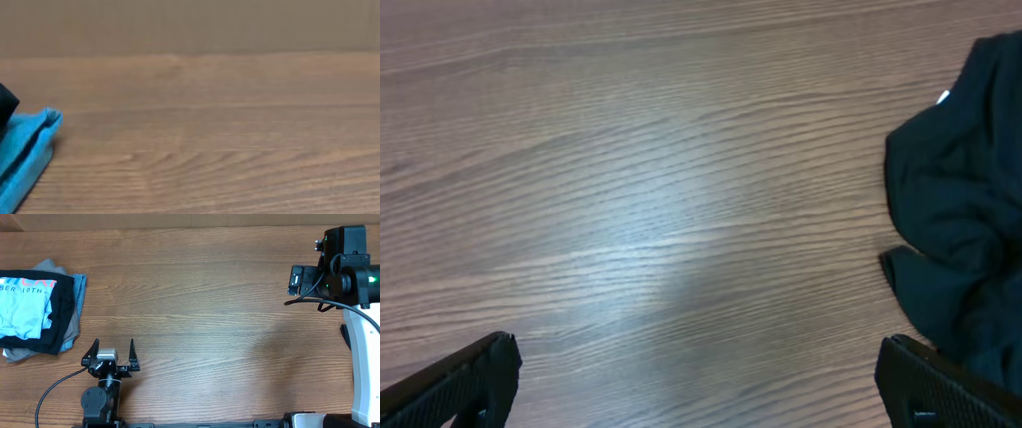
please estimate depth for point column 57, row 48 62.9 cm.
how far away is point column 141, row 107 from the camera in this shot 48.9 cm.
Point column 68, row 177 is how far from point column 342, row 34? 43.6 cm.
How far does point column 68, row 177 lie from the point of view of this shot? 38.5 cm.
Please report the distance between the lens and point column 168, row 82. 54.0 cm.
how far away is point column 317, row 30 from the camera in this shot 58.9 cm.
